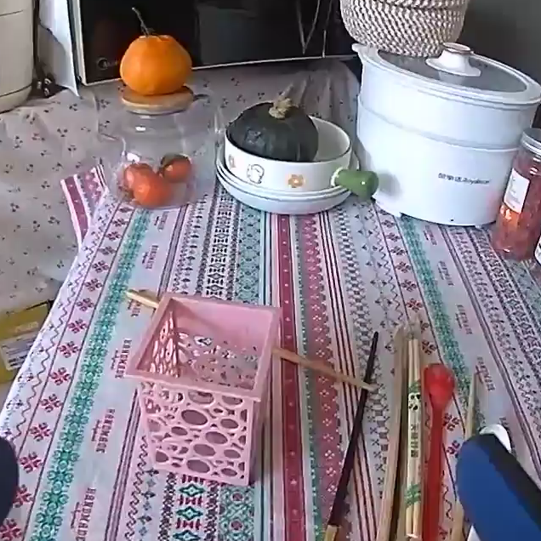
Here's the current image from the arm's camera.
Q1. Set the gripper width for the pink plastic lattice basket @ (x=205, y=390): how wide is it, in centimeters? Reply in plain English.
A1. It's about 7.7 cm across.

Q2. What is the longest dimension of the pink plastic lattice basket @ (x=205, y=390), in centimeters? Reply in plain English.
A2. Best guess, 11.8 cm.

